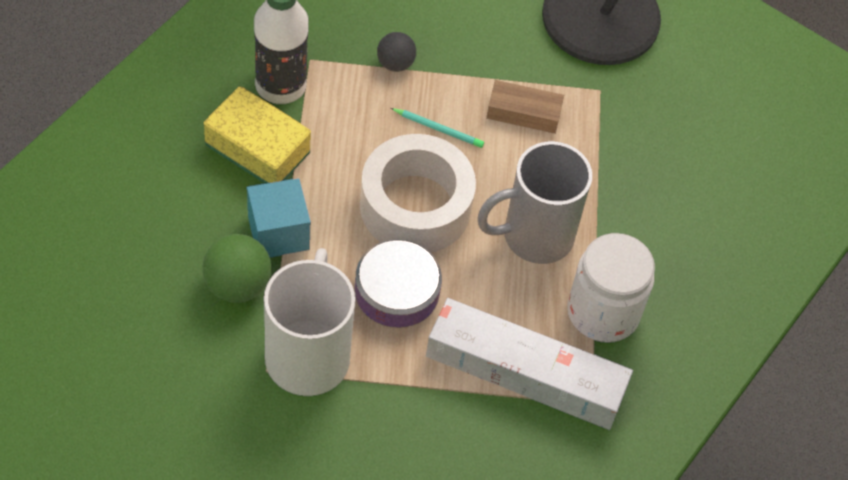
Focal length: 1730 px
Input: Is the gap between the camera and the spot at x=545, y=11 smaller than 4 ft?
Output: No.
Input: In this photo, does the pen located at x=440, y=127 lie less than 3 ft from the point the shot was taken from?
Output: No.
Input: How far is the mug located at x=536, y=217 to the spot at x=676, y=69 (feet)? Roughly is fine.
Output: 1 ft.
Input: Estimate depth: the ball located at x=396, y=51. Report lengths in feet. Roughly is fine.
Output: 6 ft.
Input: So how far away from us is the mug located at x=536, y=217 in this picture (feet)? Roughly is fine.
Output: 6 ft.
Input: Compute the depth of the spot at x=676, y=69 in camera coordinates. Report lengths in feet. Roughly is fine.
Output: 6 ft.
